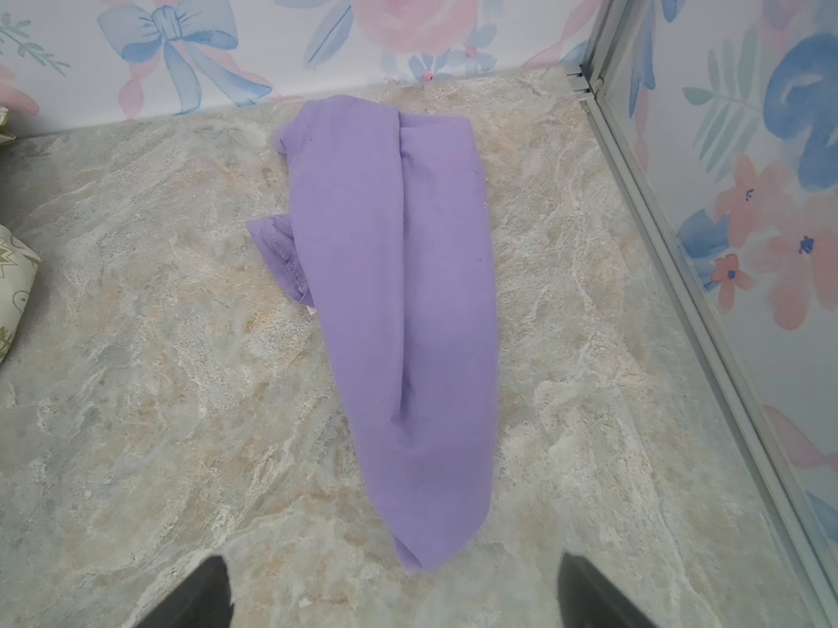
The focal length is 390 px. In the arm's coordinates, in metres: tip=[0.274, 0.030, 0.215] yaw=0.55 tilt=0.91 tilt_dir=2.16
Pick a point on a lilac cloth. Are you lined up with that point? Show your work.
Lilac cloth: at (387, 228)
Where the gripper would land if it went straight down: (404, 560)
Gap right in the image ≈ -0.011 m
Gap up in the image ≈ 0.240 m
Image right, in the arm's axes = (cos(yaw), sin(yaw)) = (cos(0.55), sin(0.55)) = (0.853, 0.523)
Image up, in the arm's axes = (-sin(yaw), cos(yaw)) = (-0.523, 0.853)
Move = gap right × image right + gap up × image up = -0.011 × (0.853, 0.523) + 0.240 × (-0.523, 0.853) = (-0.135, 0.199) m
Target = tip + move = (0.274, 0.030) + (-0.135, 0.199) = (0.139, 0.229) m
Length of the move = √((-0.135)² + 0.199²) = 0.240 m
Lined up (within 0.02 m)? 0.240 ≥ 0.02, so no
